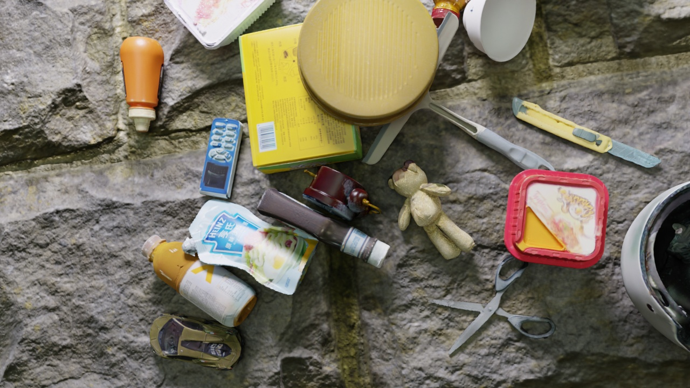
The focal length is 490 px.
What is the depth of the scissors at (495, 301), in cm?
70.3
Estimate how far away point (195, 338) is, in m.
0.733
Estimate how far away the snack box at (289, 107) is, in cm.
74.9
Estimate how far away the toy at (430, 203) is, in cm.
71.1
